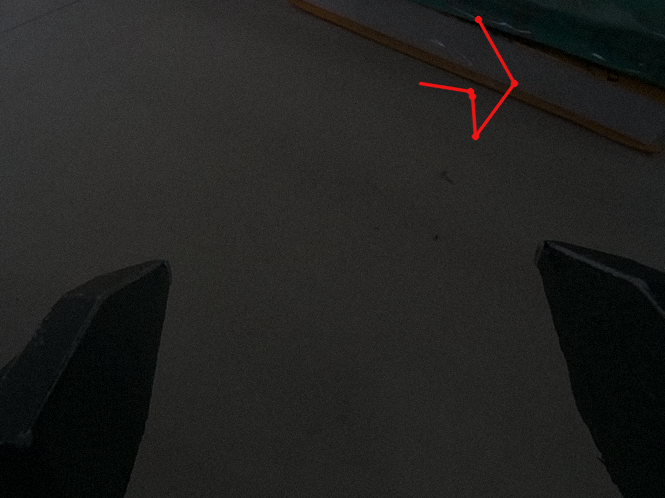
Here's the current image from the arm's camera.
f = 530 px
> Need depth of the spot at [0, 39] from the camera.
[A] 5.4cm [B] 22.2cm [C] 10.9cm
[B] 22.2cm
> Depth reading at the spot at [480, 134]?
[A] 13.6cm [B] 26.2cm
[B] 26.2cm
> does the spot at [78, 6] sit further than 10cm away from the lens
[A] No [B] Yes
[B] Yes
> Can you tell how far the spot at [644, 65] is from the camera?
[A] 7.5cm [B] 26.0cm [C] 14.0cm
[B] 26.0cm
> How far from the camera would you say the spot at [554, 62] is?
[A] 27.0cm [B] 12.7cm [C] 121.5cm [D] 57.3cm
[A] 27.0cm
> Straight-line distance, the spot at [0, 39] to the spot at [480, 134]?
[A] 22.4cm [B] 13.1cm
[A] 22.4cm
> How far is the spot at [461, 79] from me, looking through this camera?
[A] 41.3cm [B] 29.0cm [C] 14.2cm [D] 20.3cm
[B] 29.0cm
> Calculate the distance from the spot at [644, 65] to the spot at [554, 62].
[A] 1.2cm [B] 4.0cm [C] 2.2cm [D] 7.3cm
[B] 4.0cm
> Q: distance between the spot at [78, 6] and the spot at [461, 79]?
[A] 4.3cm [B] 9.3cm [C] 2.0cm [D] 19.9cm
[D] 19.9cm
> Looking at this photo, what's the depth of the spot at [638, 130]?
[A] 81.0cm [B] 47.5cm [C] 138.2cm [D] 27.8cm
[D] 27.8cm
